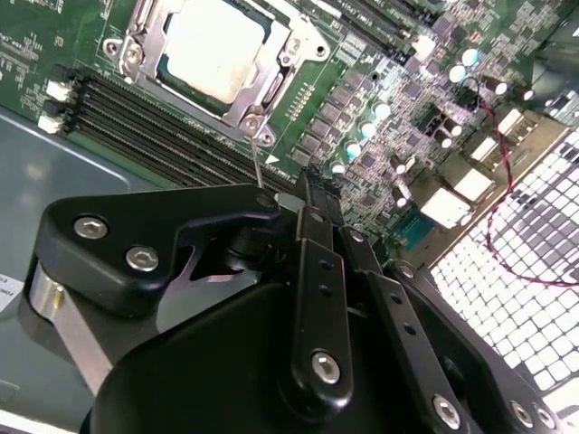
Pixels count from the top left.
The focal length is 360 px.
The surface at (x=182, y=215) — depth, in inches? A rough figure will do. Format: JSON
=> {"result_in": 3}
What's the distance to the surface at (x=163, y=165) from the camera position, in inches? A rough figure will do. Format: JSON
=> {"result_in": 9}
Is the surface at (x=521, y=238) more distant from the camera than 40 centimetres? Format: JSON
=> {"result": false}
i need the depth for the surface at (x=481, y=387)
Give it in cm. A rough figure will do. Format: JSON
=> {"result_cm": 8}
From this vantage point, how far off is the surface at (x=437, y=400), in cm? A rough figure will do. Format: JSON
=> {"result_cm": 7}
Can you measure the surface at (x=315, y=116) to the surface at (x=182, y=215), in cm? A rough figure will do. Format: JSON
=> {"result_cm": 13}
